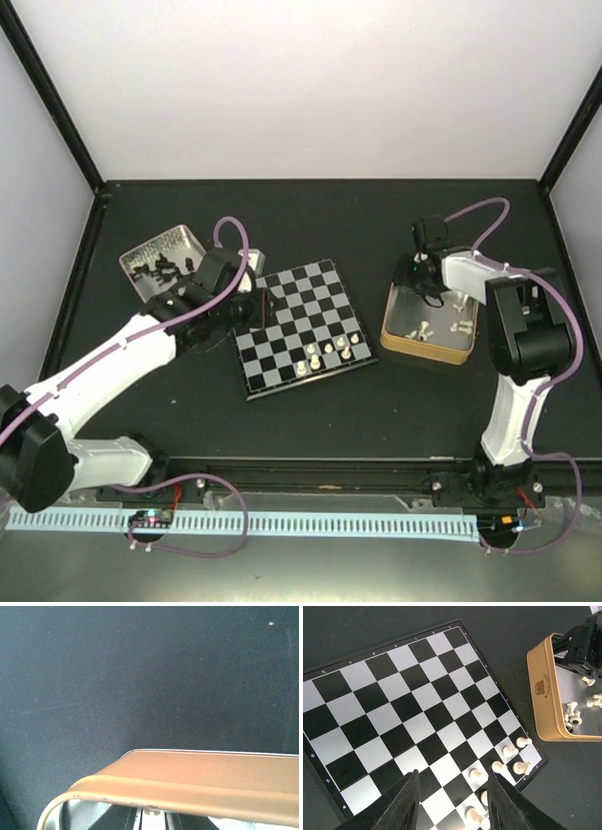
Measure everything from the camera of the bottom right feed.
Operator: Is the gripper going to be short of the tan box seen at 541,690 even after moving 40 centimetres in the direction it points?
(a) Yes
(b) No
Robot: (b) No
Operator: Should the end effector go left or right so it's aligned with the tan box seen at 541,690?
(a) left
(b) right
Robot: (b) right
